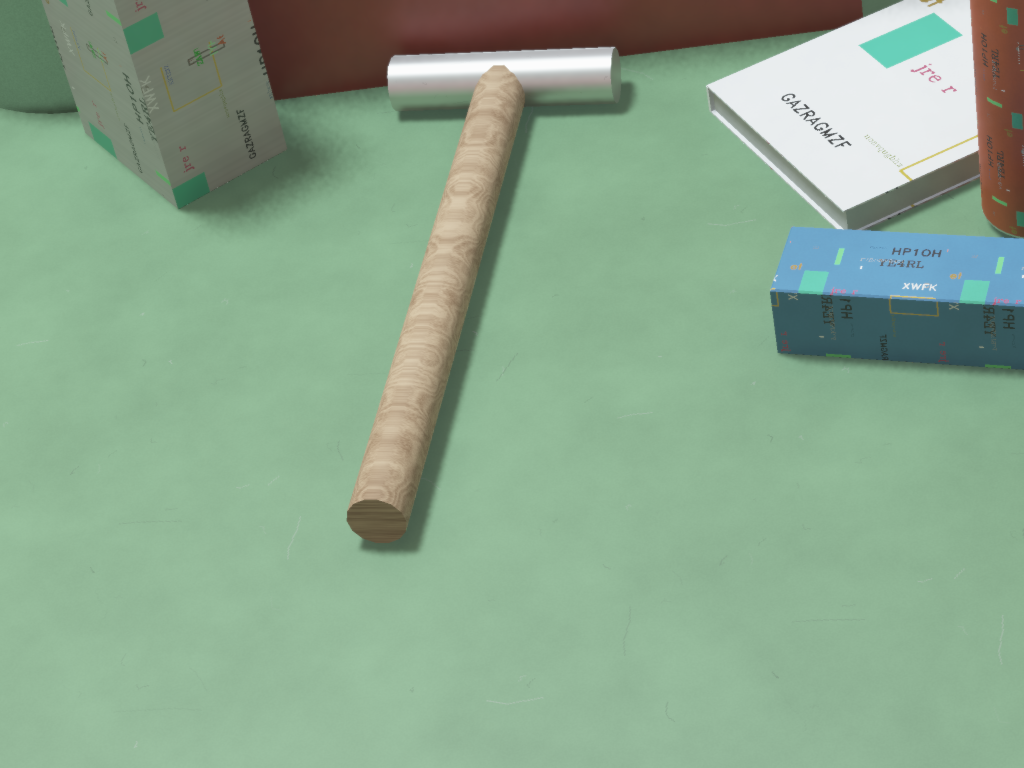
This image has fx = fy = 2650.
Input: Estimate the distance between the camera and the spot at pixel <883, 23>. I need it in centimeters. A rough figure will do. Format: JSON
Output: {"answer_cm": 126}
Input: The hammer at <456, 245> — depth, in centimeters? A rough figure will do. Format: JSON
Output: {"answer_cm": 117}
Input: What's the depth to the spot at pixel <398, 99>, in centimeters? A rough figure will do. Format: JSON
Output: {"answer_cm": 128}
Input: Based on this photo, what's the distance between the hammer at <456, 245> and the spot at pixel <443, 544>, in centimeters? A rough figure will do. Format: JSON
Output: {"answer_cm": 16}
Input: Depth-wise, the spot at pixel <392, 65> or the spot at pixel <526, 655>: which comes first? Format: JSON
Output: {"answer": "spot at pixel <526, 655>"}
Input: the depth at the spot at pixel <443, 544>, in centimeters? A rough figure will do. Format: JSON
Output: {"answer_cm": 106}
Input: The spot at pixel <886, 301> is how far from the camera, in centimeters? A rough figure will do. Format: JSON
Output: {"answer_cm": 108}
